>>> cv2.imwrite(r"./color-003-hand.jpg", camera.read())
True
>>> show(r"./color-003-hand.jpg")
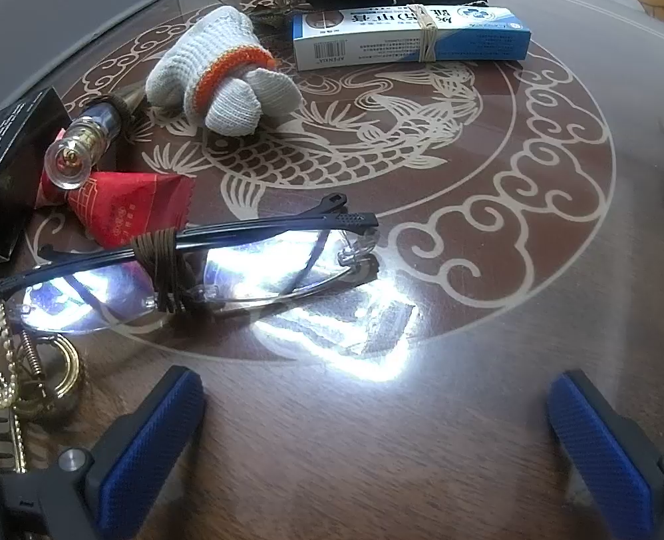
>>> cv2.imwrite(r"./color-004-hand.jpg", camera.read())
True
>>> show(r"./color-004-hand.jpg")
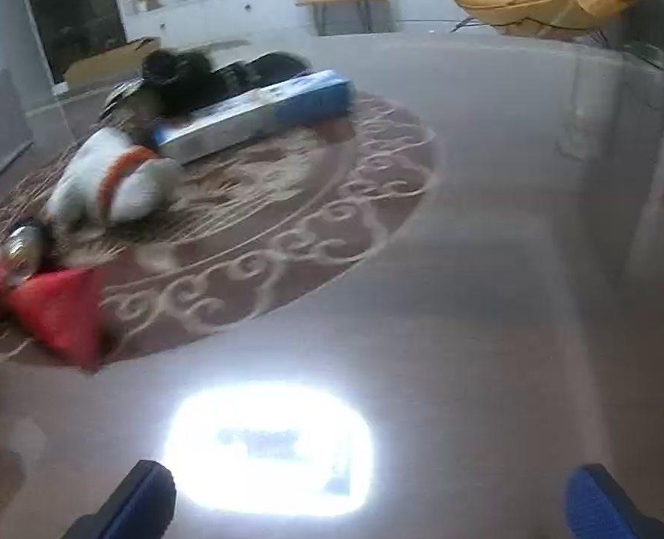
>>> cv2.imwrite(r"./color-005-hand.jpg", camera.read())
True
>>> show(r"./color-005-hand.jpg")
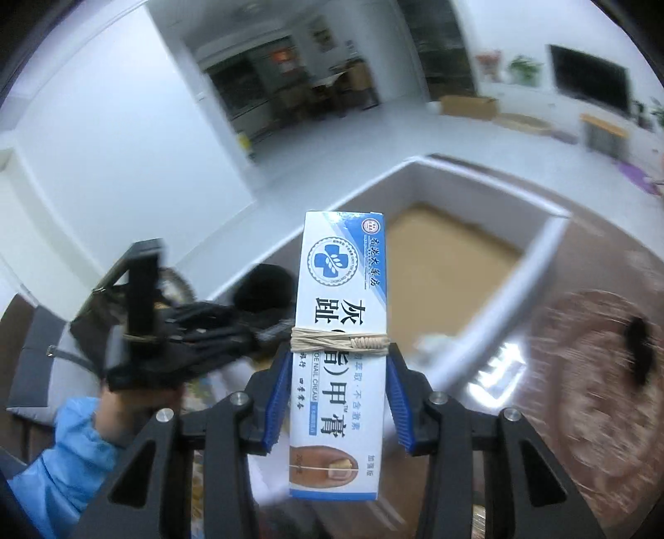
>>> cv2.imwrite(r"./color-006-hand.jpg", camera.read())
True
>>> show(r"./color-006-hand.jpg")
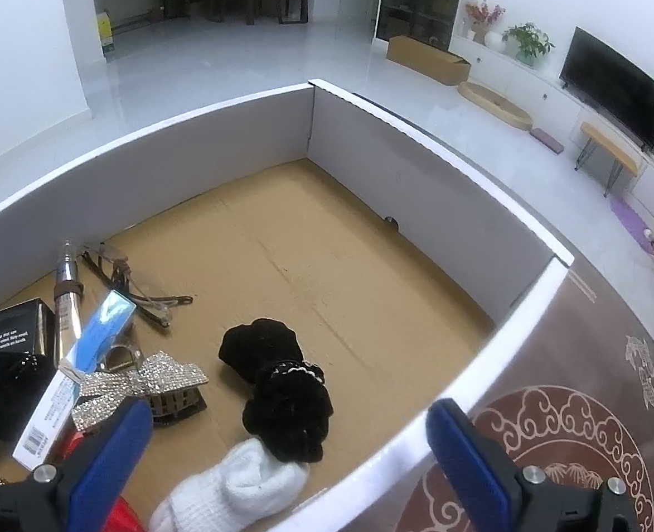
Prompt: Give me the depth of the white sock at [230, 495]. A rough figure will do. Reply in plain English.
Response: Measured from the camera, the white sock at [230, 495] is 130 millimetres away.

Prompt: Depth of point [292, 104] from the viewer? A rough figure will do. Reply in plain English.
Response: Point [292, 104] lies at roughly 333 millimetres from the camera.

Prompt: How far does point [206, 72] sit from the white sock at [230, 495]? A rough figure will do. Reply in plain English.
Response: The distance separating the white sock at [230, 495] and point [206, 72] is roughly 2629 millimetres.

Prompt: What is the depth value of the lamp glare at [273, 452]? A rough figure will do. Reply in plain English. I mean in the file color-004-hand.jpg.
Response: The lamp glare at [273, 452] has a depth from the camera of 148 millimetres.

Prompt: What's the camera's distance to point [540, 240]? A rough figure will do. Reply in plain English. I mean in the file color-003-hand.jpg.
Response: The camera is separated from point [540, 240] by 144 millimetres.

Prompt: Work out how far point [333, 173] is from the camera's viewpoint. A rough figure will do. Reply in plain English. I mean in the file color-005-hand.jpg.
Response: Looking through the camera, point [333, 173] is about 2145 millimetres away.

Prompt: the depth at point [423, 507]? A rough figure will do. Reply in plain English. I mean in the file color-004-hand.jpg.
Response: The z-distance from the camera to point [423, 507] is 126 millimetres.

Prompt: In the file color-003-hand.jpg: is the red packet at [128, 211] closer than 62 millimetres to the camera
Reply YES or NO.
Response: NO.

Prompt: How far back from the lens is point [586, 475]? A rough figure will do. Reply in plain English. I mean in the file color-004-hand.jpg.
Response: The depth of point [586, 475] is 92 millimetres.

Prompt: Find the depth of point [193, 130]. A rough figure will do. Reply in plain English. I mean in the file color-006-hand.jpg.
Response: From the lens, point [193, 130] is about 277 millimetres away.

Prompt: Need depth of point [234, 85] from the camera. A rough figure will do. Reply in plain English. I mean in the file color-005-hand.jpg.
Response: Relative to the camera, point [234, 85] sits at a depth of 3480 millimetres.

